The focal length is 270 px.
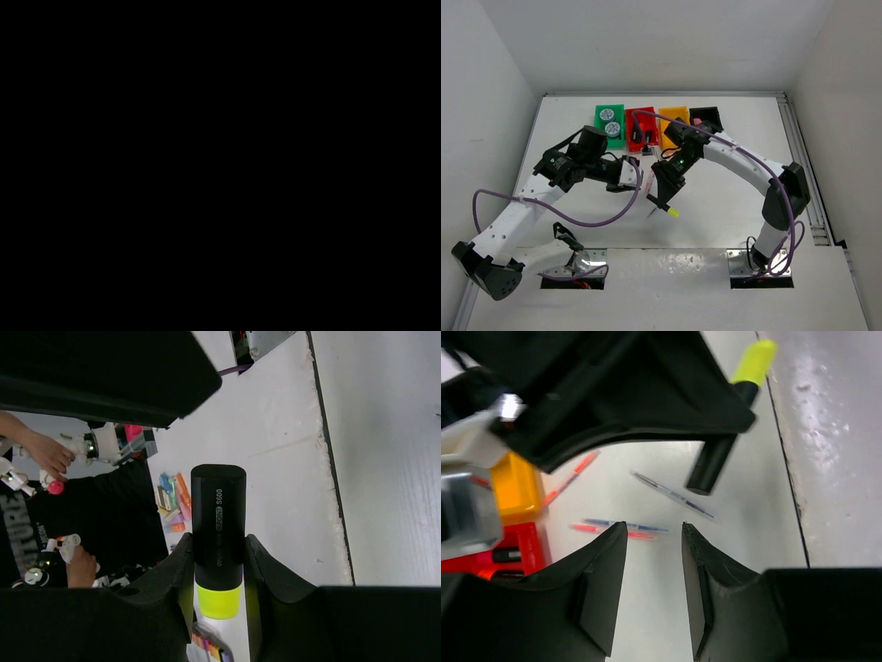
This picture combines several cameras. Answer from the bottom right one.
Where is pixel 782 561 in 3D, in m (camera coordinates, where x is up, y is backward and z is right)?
(-0.086, -0.357, 0.157)

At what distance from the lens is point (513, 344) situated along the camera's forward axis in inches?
4.02

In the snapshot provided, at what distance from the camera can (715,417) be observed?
0.486 feet

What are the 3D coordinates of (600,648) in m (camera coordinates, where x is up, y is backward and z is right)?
(-0.053, -0.093, -0.022)

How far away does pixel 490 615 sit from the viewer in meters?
0.040

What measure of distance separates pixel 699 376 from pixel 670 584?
0.316 metres

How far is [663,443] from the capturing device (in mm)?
415

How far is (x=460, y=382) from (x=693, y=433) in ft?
1.555

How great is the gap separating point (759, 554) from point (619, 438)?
0.281 m

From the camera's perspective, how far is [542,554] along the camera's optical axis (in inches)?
17.40

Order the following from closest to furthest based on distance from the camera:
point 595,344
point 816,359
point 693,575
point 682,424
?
point 693,575, point 595,344, point 682,424, point 816,359

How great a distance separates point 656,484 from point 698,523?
0.085 m

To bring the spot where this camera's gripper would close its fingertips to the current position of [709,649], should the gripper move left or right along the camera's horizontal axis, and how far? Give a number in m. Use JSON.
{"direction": "right", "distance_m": 0.020}

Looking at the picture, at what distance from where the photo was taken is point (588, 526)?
1.430 ft

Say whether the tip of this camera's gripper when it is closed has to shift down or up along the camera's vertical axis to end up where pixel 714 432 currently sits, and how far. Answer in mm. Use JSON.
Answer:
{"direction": "up", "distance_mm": 55}

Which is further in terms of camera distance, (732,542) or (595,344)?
(732,542)

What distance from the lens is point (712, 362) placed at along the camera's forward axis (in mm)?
140

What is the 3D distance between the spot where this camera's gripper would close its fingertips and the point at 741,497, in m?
0.257

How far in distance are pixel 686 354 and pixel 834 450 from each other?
0.969 ft

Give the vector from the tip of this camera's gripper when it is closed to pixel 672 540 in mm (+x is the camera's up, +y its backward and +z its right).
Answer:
(-45, -249, 20)

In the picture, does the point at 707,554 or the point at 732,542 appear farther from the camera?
the point at 732,542

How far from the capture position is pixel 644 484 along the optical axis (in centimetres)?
41.7

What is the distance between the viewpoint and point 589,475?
444 millimetres

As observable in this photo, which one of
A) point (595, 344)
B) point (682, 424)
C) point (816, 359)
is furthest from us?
point (816, 359)

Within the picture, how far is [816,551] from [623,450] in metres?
0.310

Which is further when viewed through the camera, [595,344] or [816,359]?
[816,359]

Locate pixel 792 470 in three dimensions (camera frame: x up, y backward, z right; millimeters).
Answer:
(35, -360, 172)
